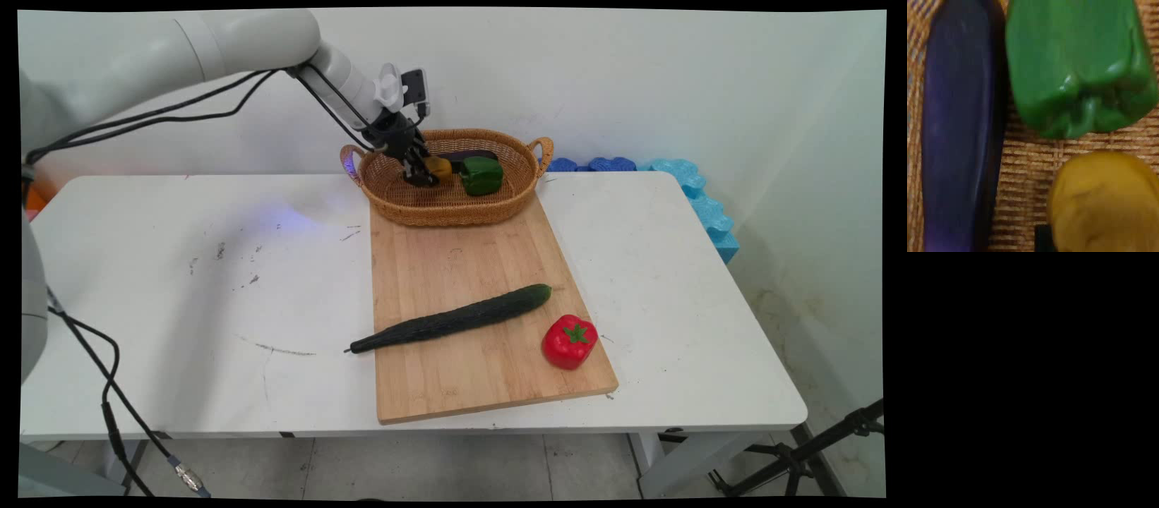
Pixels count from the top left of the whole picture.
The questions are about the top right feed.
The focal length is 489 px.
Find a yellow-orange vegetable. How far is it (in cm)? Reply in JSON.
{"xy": [1114, 234], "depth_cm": 16.9}
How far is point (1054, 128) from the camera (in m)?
0.229
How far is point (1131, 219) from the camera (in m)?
0.170
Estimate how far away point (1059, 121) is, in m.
0.225
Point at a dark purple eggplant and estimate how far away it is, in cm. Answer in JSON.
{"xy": [962, 155], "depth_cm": 23.7}
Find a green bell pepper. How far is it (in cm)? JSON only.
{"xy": [1080, 65], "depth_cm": 20.4}
